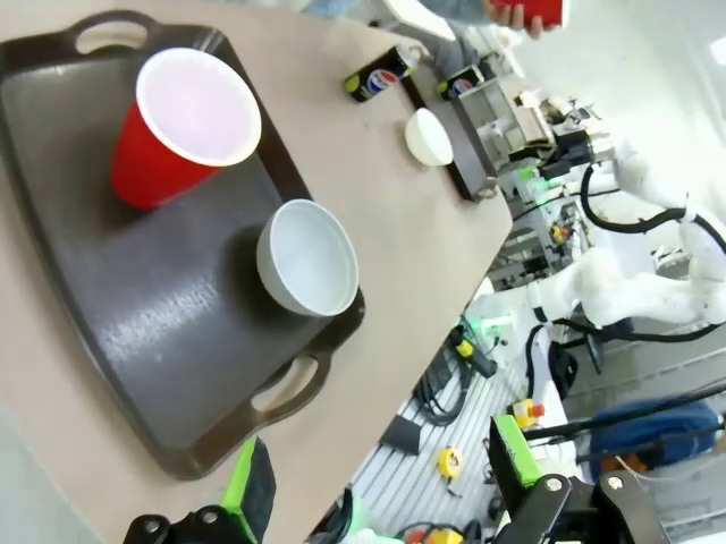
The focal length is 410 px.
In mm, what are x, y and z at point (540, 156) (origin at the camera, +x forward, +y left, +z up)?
(775, -369, 252)

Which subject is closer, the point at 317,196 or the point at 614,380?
the point at 317,196

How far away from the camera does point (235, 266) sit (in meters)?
0.359

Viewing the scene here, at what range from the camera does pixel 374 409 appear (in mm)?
453

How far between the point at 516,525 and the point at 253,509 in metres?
0.067

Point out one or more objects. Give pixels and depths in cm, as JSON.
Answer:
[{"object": "tray", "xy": [136, 295], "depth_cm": 27.8}]

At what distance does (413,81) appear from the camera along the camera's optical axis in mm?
811

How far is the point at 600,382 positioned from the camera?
9.430ft

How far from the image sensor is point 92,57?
278 mm

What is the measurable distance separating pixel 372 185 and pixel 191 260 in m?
0.327

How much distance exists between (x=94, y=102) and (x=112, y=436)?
10.65 inches

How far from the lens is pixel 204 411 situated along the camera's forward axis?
295 millimetres

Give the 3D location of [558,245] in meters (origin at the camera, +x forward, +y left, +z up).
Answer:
(2.369, -1.223, 0.206)

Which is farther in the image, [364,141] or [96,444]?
[364,141]

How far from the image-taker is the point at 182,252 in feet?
1.046

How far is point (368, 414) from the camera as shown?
0.442 meters

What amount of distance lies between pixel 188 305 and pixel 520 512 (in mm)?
295
